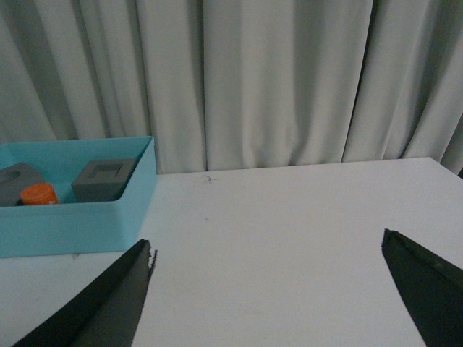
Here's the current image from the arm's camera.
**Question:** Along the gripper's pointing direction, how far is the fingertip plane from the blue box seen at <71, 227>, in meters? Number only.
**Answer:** 0.255

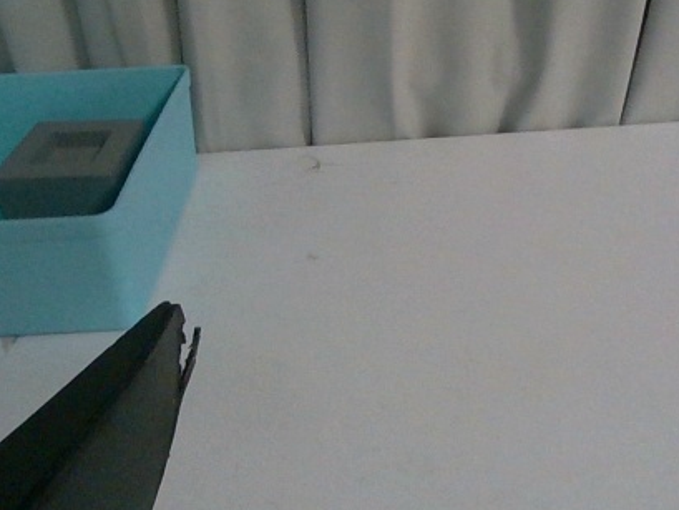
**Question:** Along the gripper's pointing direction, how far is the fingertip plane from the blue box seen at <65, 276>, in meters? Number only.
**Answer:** 0.257

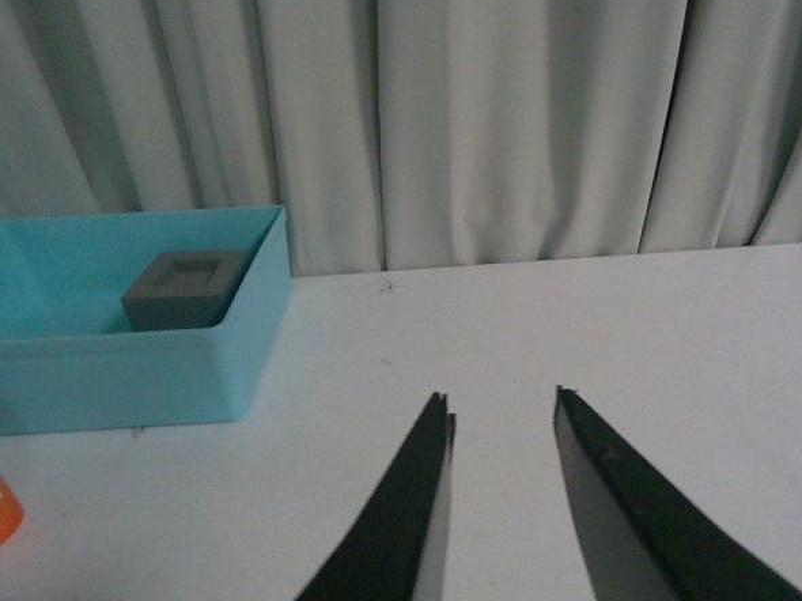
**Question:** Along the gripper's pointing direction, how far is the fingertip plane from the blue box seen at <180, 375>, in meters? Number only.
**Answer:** 0.255

